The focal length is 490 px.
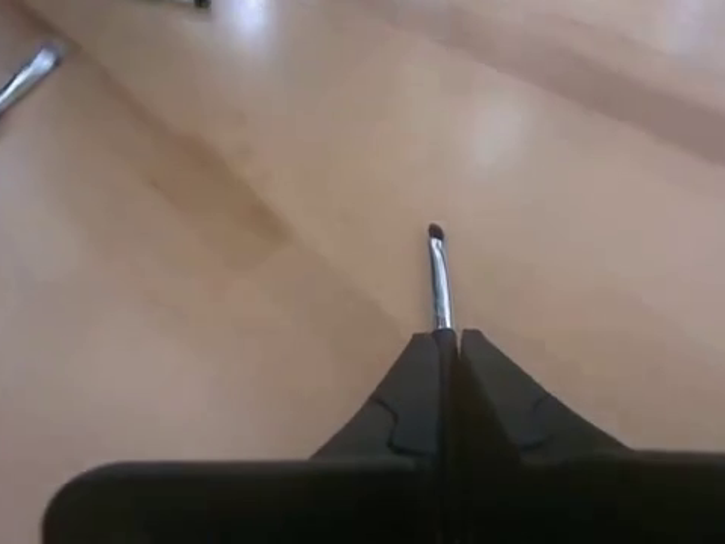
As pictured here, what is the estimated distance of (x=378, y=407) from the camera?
7.1cm

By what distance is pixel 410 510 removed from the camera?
0.035 metres

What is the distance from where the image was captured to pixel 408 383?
8.0 centimetres

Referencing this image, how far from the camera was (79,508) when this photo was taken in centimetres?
3.6

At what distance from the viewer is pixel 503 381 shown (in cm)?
8.1

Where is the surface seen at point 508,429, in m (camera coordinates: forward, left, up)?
(0.065, -0.020, -0.021)

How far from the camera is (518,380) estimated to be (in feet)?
0.268

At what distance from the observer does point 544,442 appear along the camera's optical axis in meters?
0.061

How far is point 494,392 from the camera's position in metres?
0.077

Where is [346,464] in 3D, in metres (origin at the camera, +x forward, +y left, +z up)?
(0.035, 0.001, -0.014)
